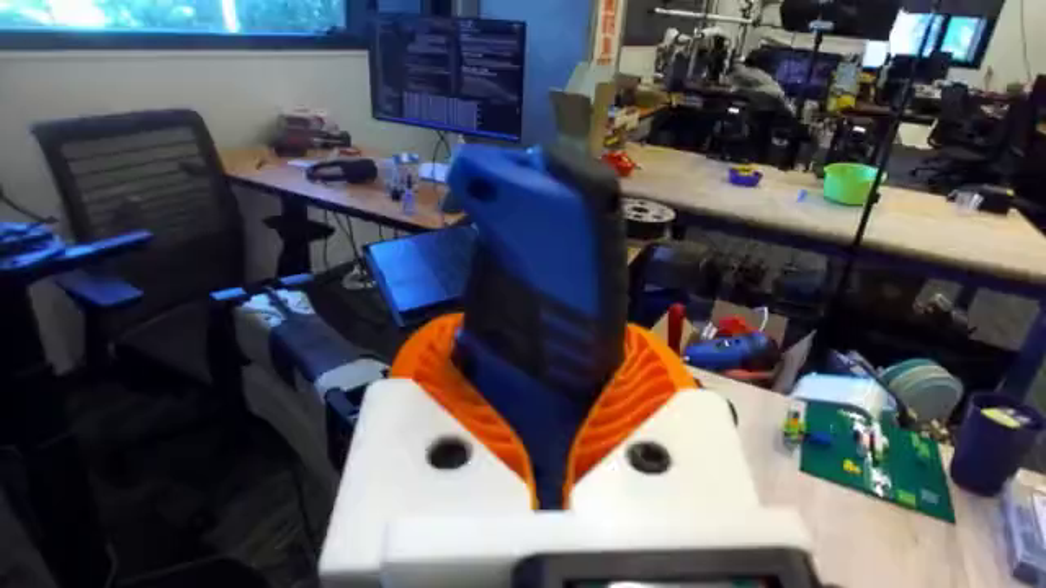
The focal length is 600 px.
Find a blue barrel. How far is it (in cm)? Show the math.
Location: (992, 448)
Endpoints: (969, 489), (1014, 398)
Span in pixels = sqrt((1014 - 969)^2 + (489 - 398)^2) = 102 px
True span: about 12.5 cm
Distance from the camera = focal length * true span / span in pixels = 600 * 12.5 / 102 = 73.5 cm
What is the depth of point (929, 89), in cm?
643.5
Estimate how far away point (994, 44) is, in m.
6.003
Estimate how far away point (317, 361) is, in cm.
47.0
